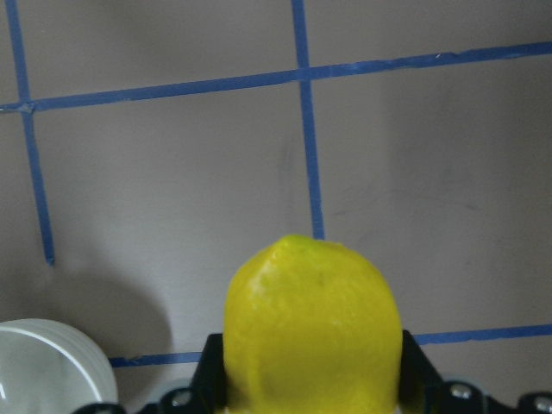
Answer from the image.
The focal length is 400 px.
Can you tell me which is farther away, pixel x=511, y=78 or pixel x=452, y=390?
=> pixel x=511, y=78
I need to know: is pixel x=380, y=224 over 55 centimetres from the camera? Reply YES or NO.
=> NO.
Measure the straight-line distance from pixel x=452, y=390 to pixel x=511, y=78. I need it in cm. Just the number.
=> 30.0
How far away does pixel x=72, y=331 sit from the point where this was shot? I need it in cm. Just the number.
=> 33.2
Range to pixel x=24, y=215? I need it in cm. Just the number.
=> 36.1
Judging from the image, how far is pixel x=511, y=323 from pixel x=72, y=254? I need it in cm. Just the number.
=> 39.6
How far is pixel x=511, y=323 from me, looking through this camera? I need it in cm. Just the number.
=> 35.0
